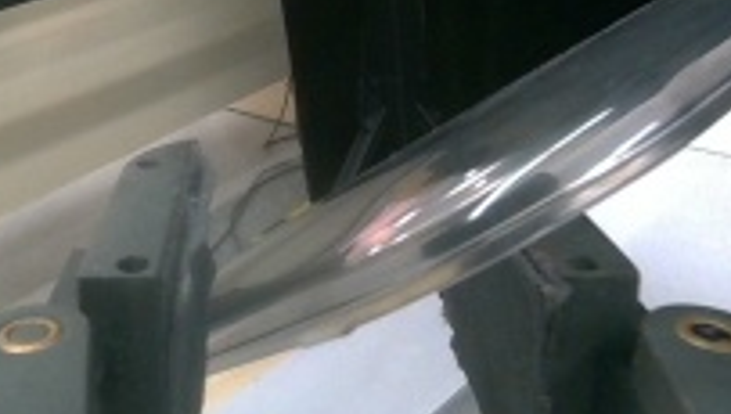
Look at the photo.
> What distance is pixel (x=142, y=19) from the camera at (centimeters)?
151 centimeters
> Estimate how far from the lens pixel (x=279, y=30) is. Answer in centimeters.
181 centimeters
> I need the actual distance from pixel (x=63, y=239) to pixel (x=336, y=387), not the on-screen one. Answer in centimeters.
158 centimeters
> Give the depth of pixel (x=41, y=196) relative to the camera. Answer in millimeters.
1453 millimeters
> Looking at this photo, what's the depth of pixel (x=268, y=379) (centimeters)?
34 centimeters
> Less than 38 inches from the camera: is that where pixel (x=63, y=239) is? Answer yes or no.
No
